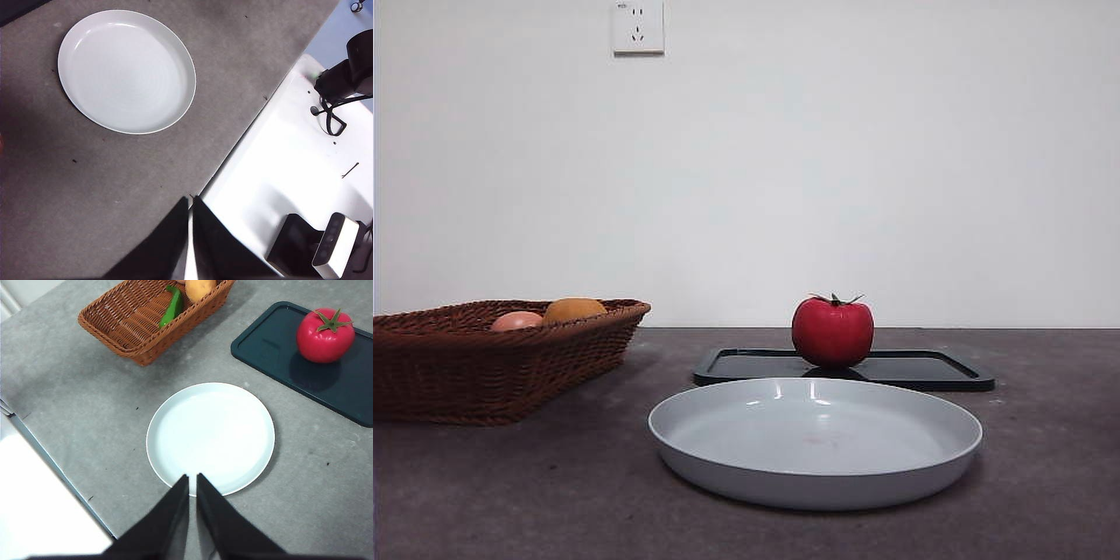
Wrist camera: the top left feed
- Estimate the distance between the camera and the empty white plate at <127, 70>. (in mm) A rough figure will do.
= 380
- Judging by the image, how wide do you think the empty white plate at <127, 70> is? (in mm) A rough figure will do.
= 187
